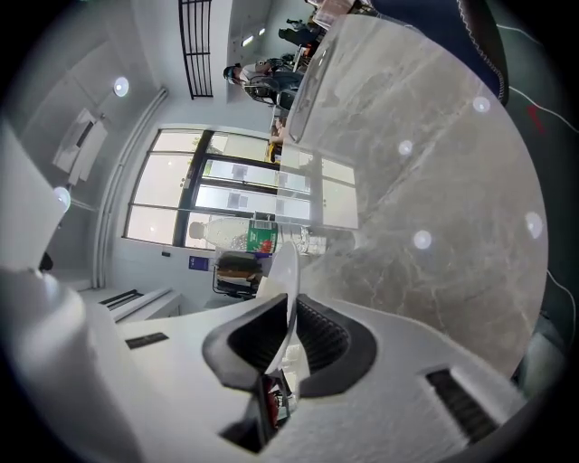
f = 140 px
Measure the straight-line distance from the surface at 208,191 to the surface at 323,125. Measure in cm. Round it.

About 402 centimetres.

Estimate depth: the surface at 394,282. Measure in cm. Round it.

About 11 centimetres.

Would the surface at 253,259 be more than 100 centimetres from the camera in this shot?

Yes.

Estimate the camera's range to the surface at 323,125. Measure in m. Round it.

About 0.27 metres.

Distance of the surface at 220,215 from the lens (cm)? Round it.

About 344 centimetres.

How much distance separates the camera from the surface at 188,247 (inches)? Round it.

About 118 inches.

